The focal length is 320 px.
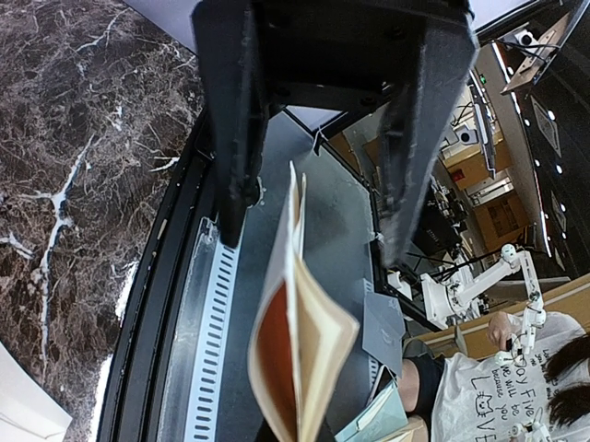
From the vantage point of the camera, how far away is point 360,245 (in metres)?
0.720

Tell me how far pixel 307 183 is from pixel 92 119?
0.433 metres

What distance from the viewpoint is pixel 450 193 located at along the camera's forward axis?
3644 mm

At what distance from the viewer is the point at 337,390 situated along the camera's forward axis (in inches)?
17.96

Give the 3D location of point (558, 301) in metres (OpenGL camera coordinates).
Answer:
(1.827, -0.535, -1.539)

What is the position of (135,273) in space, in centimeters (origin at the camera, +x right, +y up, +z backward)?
(-16.1, -5.5, -30.7)

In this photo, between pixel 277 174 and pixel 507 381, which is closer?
pixel 277 174

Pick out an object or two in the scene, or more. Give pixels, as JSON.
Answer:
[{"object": "envelope", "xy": [295, 322]}]

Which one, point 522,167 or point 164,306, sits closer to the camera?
point 164,306

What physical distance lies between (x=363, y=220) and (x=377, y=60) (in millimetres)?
702

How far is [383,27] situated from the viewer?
0.088 m

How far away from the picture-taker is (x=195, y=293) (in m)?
0.351

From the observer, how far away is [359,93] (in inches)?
5.00

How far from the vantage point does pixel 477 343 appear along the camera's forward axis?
5.676 feet

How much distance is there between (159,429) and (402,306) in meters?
0.756

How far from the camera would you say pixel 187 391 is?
0.287 m

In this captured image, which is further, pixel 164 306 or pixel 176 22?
pixel 176 22

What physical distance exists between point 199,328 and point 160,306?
0.051 m
